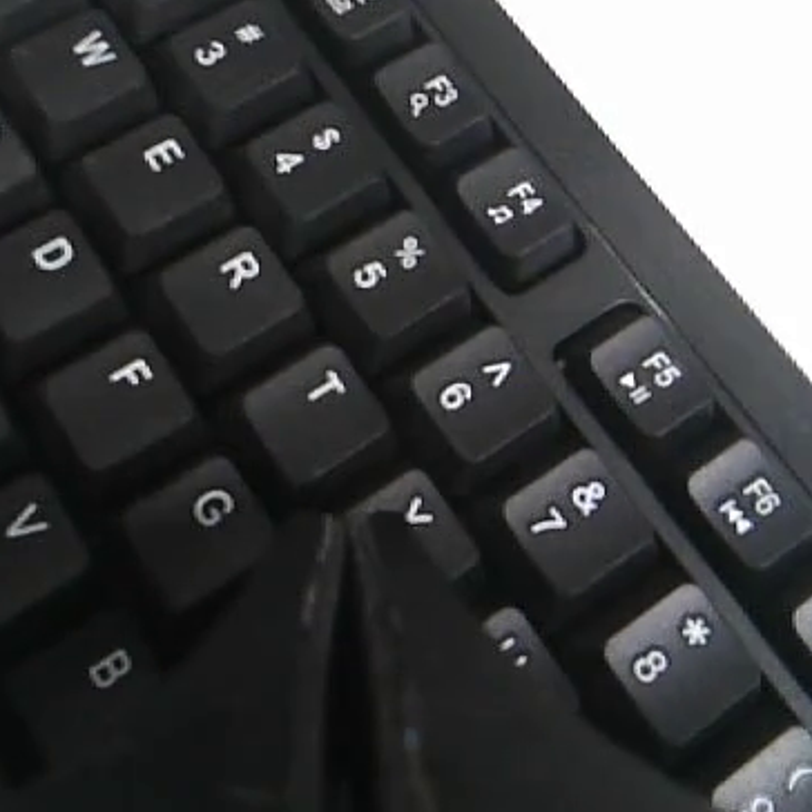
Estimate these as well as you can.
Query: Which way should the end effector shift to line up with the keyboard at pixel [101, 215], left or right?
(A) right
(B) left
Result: (B)
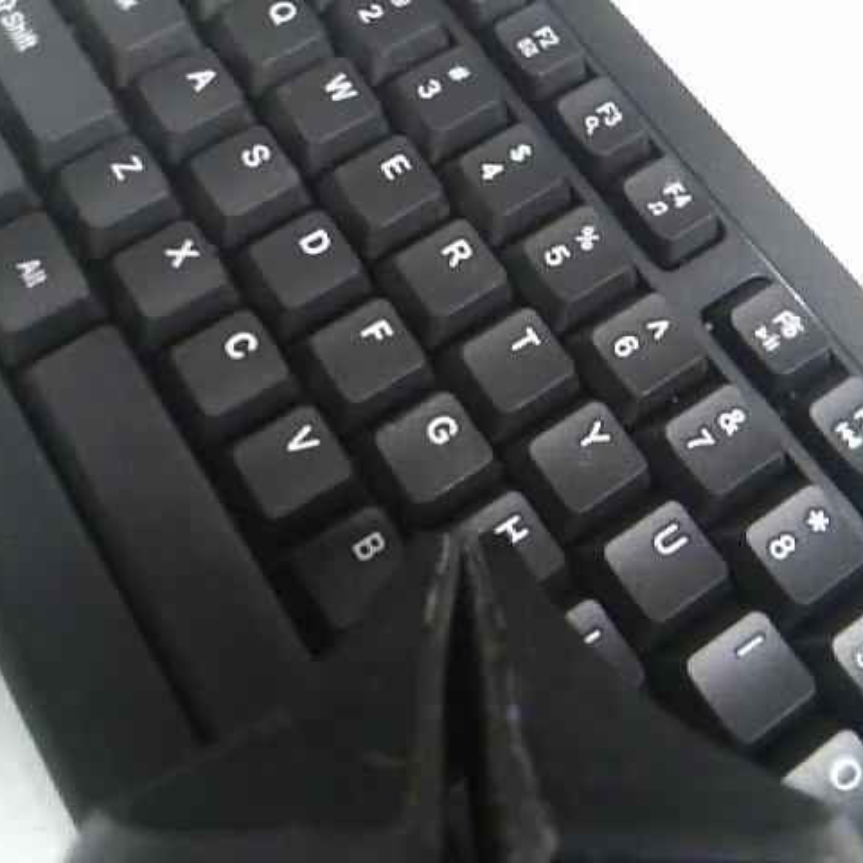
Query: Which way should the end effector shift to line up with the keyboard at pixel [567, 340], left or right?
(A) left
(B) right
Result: (B)
